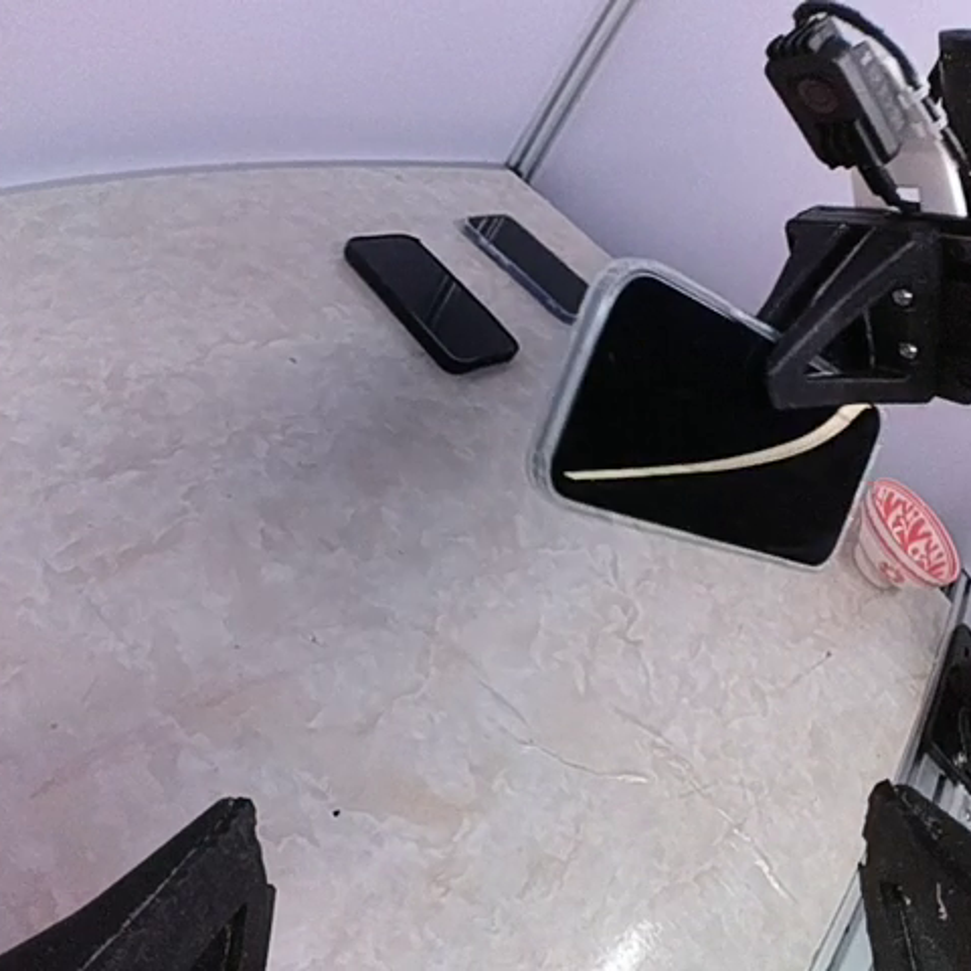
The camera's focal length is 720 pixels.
The side of the gripper that the phone @ (464,338) is on is the left.
In this image, the depth of the phone @ (464,338) is roughly 0.50 m.
